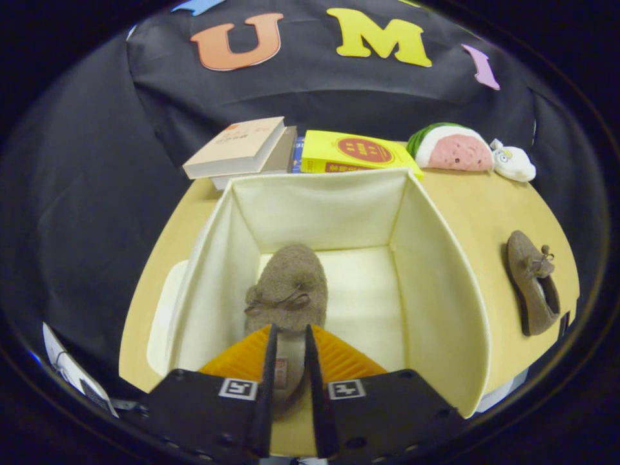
Out of the surface at (427,115) and the surface at (165,288), closest to the camera is the surface at (165,288).
The range from the camera to the surface at (159,310) is 22.9 centimeters.
In the depth comparison of the surface at (134,305) and the surface at (207,267), the closer one is the surface at (207,267).
From the look of it, the surface at (163,144) is 63.3 centimeters from the camera.
Seen from the camera, the surface at (473,208) lies at a depth of 35.9 centimeters.
The surface at (473,208) and the surface at (165,288) are 62.9 centimeters apart.
Measured in 3D, the distance from the surface at (207,267) to the surface at (134,305) is 26.1 centimeters.
